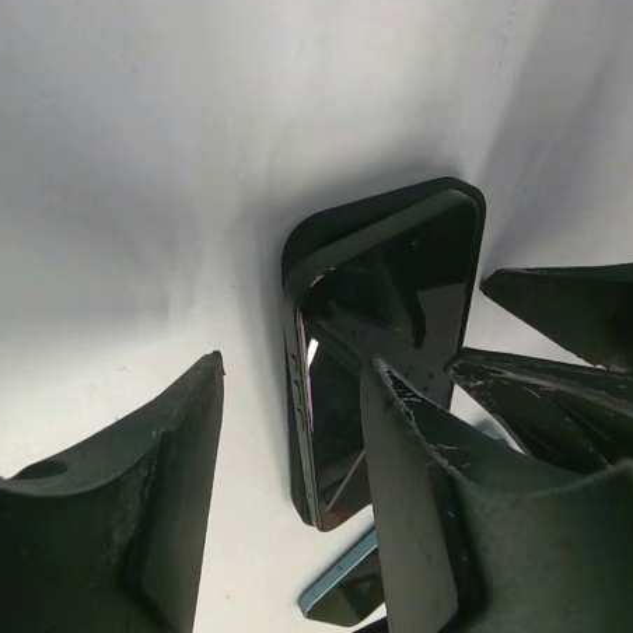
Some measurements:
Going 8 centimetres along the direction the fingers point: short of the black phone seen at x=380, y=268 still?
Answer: no
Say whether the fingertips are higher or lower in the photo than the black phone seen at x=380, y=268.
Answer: lower
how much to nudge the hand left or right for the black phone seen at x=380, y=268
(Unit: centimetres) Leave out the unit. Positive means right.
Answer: 2.8
